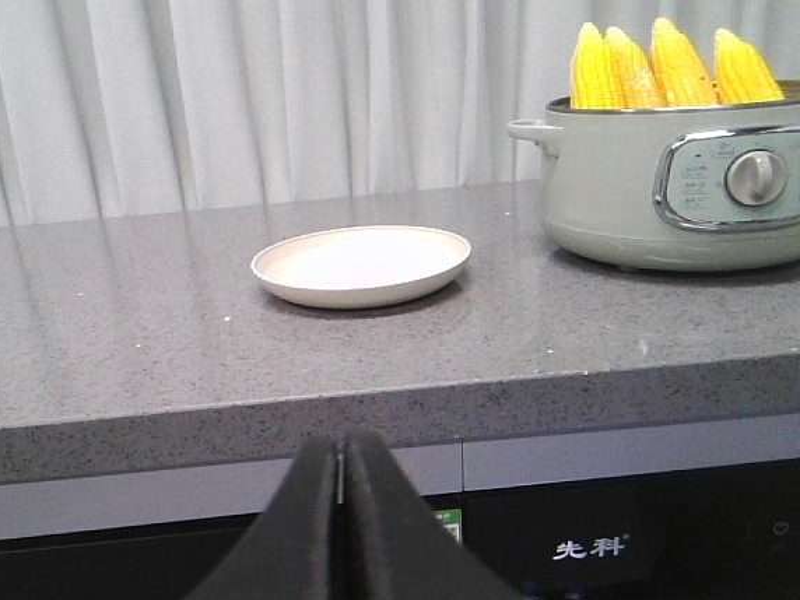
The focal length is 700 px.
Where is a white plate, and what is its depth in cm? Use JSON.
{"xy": [360, 266], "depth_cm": 65.8}
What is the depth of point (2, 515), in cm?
45.8
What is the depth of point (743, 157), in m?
0.497
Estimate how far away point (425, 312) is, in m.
0.549
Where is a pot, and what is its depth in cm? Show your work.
Position in the image: (665, 188)
Edges: (653, 109), (653, 267)
Size in pixels = 267 - 109 = 158 px
Actual size ≈ 12.1 cm
Distance from the camera = focal length * actual size / size in pixels = 700 * 12.1 / 158 = 53.6 cm
